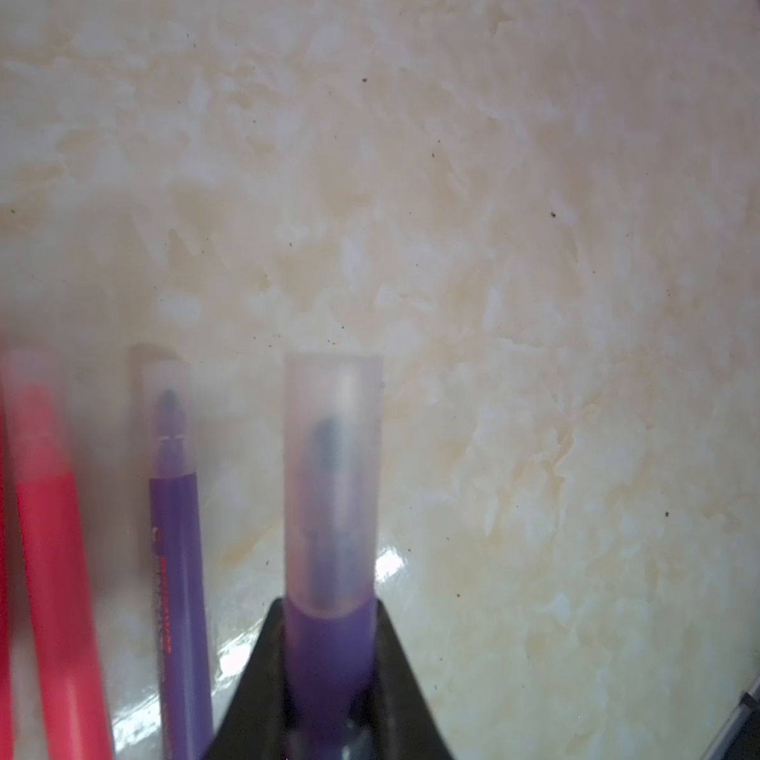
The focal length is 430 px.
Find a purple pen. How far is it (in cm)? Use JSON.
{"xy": [164, 375], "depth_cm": 14.8}
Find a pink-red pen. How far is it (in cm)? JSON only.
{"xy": [76, 726], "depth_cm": 12.2}
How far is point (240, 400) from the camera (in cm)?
16.2
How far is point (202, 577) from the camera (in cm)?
15.1
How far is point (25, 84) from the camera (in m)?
0.14
